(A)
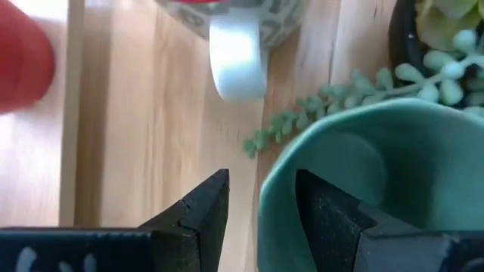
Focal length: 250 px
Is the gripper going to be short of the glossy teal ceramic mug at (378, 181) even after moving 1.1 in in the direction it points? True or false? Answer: True
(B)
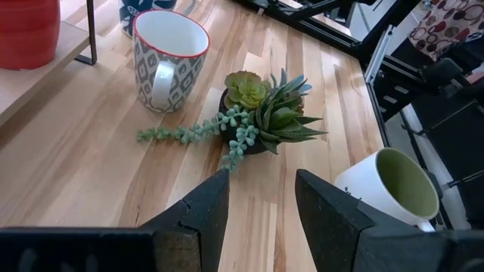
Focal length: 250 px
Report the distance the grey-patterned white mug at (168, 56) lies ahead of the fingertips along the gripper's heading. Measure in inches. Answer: About 6.5 in
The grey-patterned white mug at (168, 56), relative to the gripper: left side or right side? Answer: Left
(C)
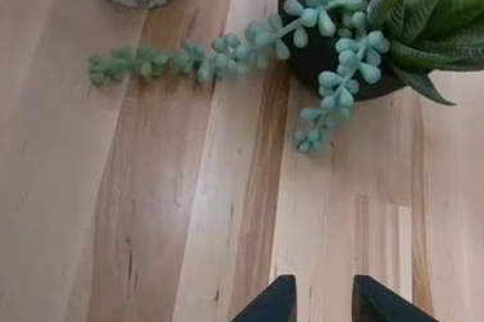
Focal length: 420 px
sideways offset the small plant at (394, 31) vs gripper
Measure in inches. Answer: 1.5 in right
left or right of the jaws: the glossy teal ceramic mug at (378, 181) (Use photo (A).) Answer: Right
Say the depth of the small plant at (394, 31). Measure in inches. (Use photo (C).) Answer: About 7.6 in
